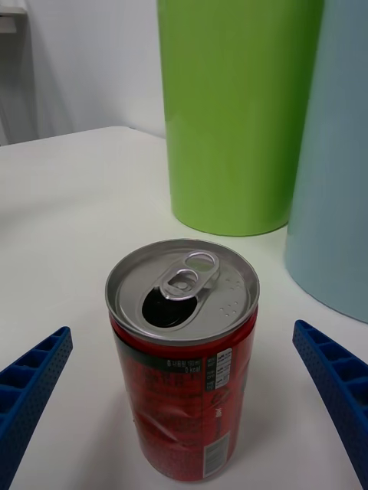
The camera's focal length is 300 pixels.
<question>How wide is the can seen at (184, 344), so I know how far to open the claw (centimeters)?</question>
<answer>4.6cm</answer>
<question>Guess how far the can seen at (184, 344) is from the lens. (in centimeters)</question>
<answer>8.3cm</answer>
